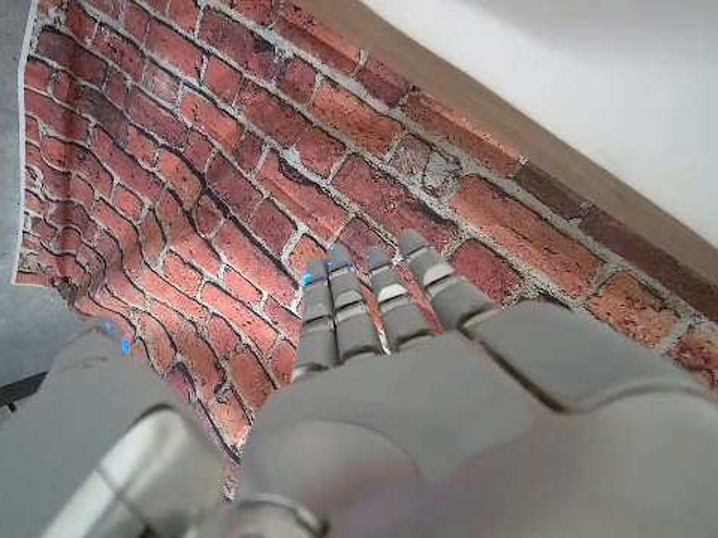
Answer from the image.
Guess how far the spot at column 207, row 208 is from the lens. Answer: Roughly 24.3 in.
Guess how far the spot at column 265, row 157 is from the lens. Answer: Roughly 22.8 in.
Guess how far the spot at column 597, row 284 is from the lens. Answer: Roughly 17.6 in.
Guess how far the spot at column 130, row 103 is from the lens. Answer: Roughly 28.1 in.
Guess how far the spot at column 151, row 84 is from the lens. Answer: Roughly 27.0 in.
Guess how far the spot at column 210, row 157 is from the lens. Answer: Roughly 26.1 in.
